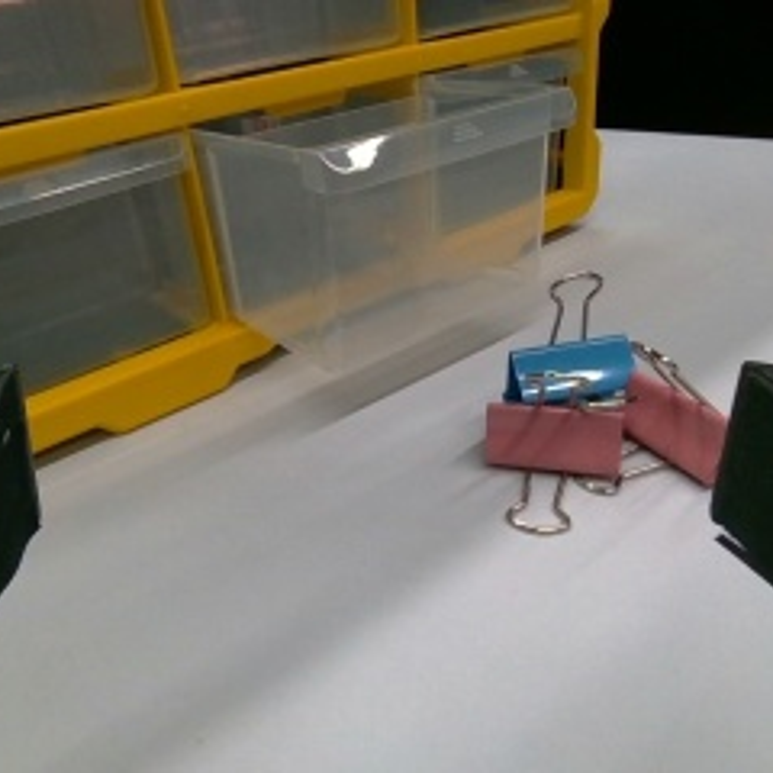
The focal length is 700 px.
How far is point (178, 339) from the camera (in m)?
0.296
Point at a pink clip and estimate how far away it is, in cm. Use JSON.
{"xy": [674, 423], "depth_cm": 21.9}
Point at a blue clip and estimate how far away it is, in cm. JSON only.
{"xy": [587, 362], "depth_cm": 23.9}
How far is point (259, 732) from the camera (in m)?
0.157
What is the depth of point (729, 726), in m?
0.146
